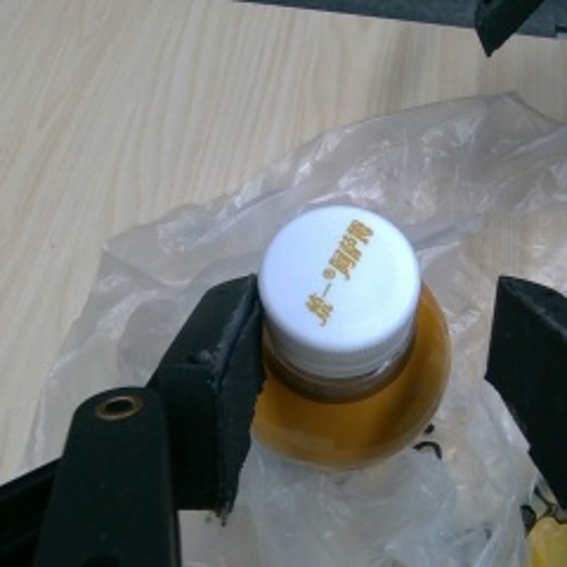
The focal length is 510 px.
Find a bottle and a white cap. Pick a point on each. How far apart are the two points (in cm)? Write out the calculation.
Bottle: at (355, 327), depth ~ 8.2 cm
White cap: at (341, 268), depth ~ 8.2 cm
Offset in the image plane ~ 1.0 cm
Depth offset = 8.2 - 8.2 = 0.0 cm
Distance = sqrt(offset in the image plane**2 + depth offset**2) = sqrt(1.0**2 + 0.0**2) = 1.0 cm
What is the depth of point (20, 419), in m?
0.245
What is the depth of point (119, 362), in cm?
21.1
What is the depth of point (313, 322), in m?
0.082
